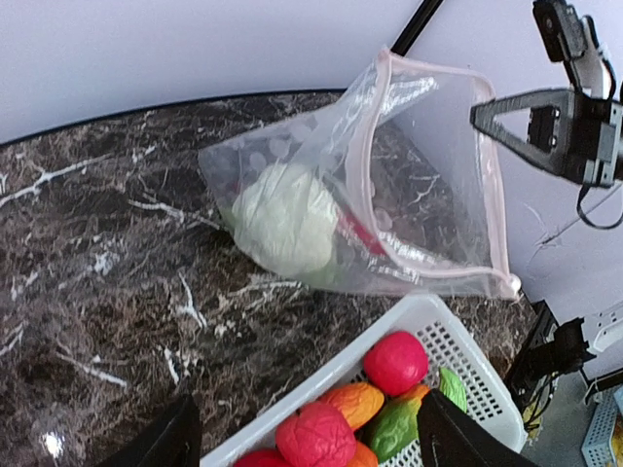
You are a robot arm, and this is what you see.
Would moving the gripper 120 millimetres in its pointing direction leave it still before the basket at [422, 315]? Yes.
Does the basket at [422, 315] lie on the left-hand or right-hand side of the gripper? Right.
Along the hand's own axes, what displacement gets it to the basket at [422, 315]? Right by 140 millimetres, down by 154 millimetres, forward by 242 millimetres.
